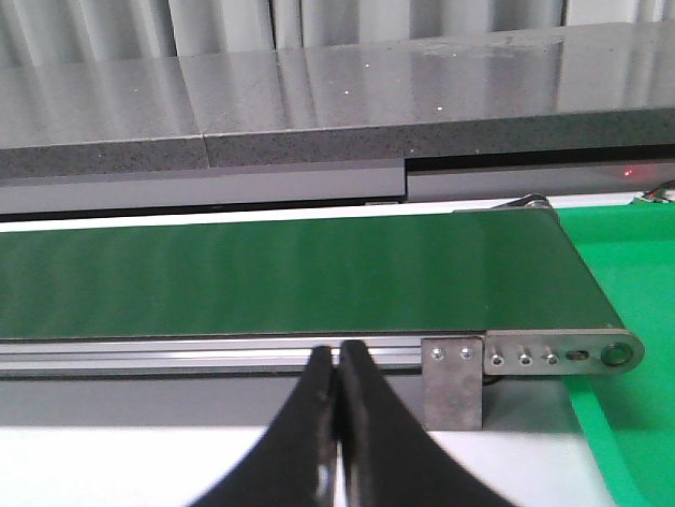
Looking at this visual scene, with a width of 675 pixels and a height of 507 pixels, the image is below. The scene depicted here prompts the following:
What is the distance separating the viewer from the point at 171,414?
352 millimetres

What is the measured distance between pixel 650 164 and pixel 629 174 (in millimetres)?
22

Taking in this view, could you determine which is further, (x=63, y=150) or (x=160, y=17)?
(x=160, y=17)

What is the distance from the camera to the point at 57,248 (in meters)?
0.420

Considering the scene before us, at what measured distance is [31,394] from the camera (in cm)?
38.0

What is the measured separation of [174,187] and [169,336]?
35.6 cm

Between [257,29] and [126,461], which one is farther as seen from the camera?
[257,29]

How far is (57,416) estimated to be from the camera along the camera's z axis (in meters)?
0.358

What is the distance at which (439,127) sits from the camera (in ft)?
1.807

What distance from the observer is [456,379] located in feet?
0.990

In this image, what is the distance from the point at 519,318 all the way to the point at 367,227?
0.148 metres

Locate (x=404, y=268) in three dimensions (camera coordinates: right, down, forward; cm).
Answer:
(4.4, 1.0, 35.3)

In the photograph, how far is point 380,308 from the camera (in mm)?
315

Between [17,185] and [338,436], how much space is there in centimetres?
68.6

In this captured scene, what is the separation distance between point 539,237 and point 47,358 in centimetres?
32.7

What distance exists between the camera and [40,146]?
23.78 inches

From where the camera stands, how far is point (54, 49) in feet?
3.987

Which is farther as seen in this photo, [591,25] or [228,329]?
[591,25]

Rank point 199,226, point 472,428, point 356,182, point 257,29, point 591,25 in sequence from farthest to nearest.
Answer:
point 257,29 → point 591,25 → point 356,182 → point 199,226 → point 472,428

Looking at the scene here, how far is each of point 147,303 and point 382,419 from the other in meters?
0.288

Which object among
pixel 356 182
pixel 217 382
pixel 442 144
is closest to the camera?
pixel 217 382

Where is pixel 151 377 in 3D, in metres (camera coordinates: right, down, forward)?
(-0.133, 0.088, 0.382)

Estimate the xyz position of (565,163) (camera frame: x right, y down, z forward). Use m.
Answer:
(0.249, -0.098, 0.581)
